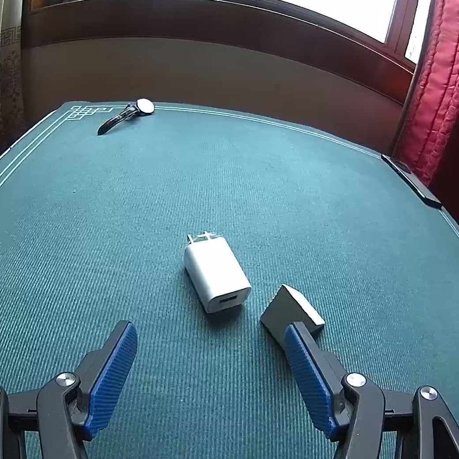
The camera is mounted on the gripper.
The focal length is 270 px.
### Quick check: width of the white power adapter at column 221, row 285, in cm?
3.0cm

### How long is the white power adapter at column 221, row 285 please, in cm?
5.2cm

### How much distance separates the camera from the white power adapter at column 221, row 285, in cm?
15.8cm

